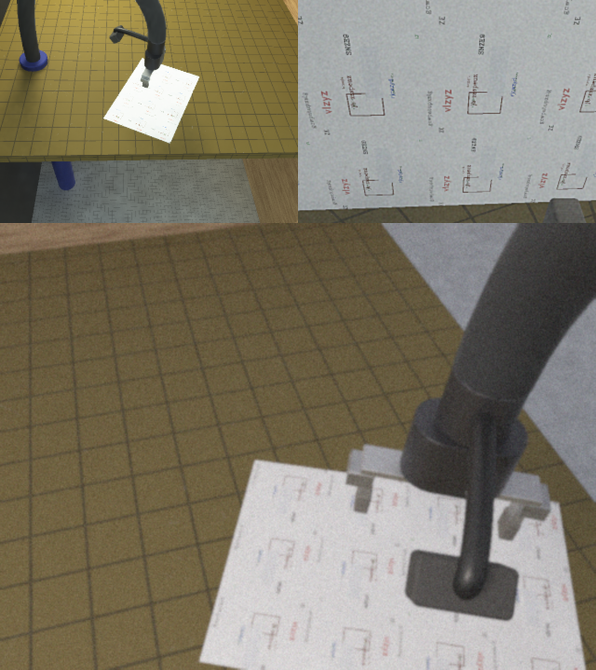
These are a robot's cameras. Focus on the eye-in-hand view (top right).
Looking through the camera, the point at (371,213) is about 28.2 centimeters away.
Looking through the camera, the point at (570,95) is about 22.7 centimeters away.
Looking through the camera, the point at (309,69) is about 20.8 centimeters away.
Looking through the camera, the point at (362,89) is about 21.7 centimeters away.
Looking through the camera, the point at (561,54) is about 21.0 centimeters away.
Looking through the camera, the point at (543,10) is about 19.5 centimeters away.
